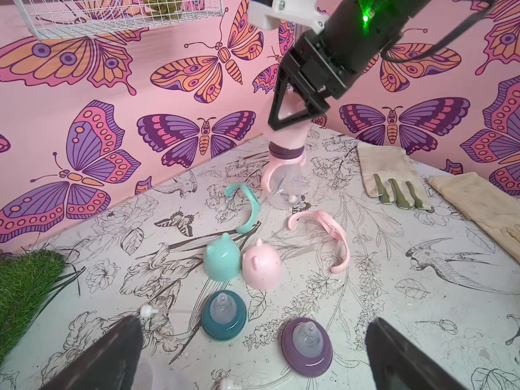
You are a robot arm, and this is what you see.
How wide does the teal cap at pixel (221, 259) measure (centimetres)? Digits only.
6.6
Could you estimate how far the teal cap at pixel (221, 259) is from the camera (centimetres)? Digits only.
37.5
